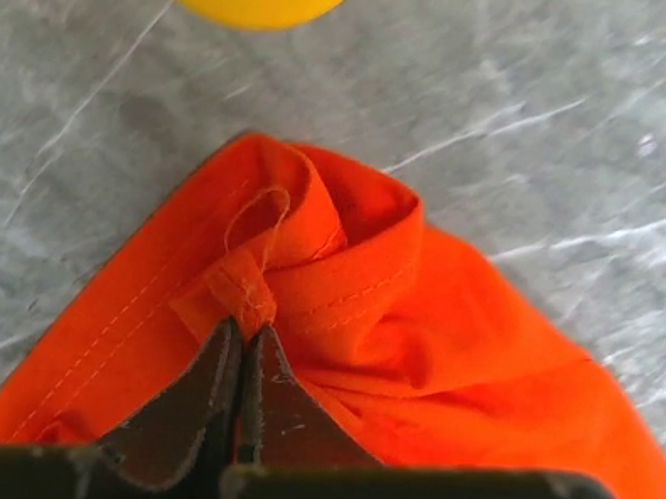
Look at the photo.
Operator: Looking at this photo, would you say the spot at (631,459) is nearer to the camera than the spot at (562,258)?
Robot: Nope.
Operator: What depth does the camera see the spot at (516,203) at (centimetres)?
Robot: 20.9 cm.
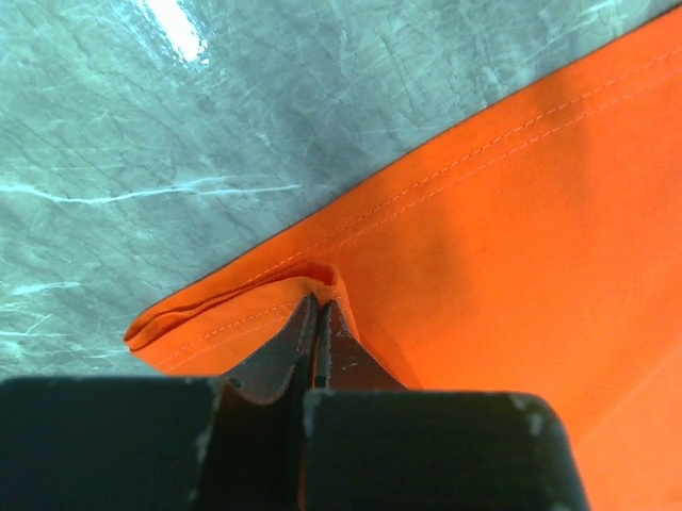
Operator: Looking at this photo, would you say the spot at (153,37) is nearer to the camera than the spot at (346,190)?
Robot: Yep.
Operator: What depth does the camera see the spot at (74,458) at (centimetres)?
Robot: 3.0 cm.
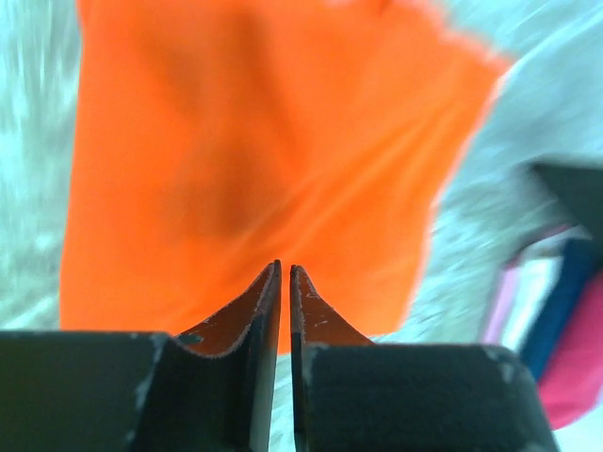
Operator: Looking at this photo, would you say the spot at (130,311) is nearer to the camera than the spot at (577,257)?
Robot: Yep.
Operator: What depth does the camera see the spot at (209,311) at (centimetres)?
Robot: 20.2 cm.
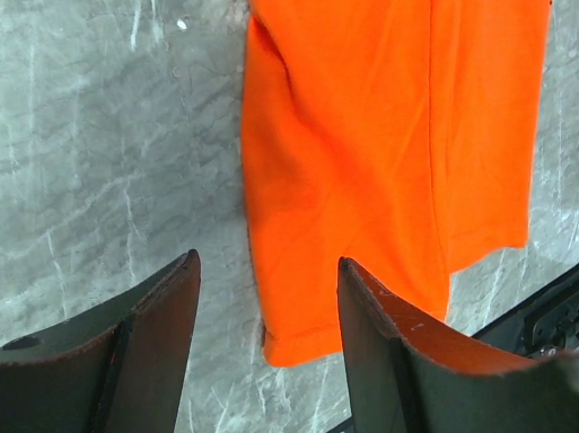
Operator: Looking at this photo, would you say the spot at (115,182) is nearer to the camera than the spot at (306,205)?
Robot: Yep.
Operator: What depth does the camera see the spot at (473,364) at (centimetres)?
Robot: 6.5 cm.
